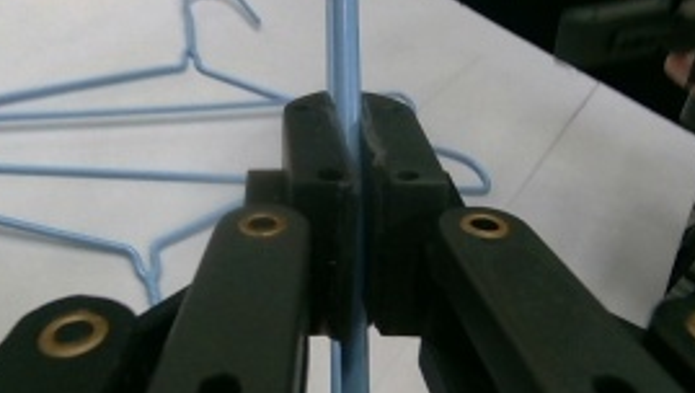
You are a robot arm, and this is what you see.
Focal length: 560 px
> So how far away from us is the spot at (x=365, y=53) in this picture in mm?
450 mm
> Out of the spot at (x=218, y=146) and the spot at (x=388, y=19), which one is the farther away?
the spot at (x=388, y=19)
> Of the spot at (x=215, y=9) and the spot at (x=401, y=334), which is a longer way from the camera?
the spot at (x=215, y=9)
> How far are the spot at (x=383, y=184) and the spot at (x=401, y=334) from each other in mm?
25 mm
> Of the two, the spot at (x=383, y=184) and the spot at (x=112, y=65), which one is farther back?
the spot at (x=112, y=65)
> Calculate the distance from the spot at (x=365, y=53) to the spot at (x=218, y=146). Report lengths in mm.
165 mm
